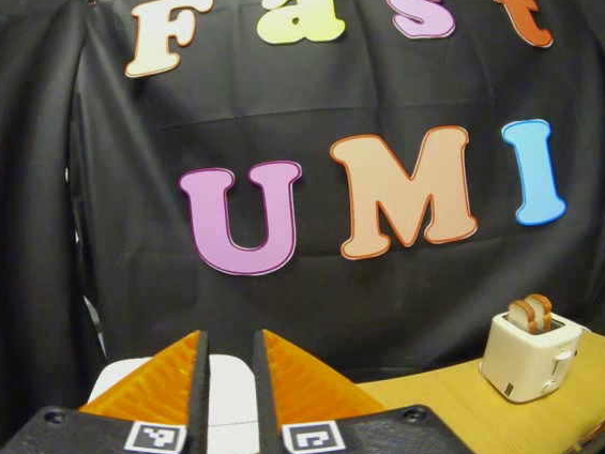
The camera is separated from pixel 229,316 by 79.0 centimeters.
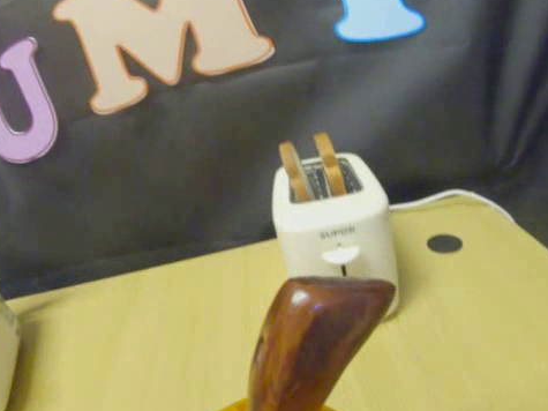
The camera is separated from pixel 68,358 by 45.9 centimeters.
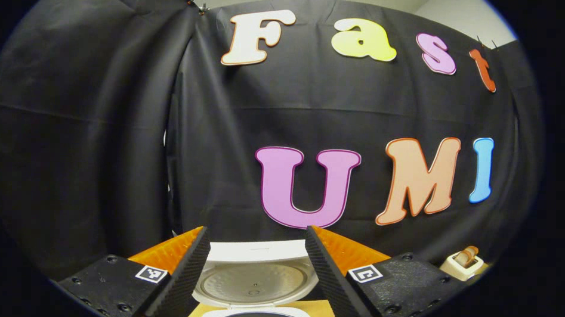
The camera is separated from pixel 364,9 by 49.7 centimeters.
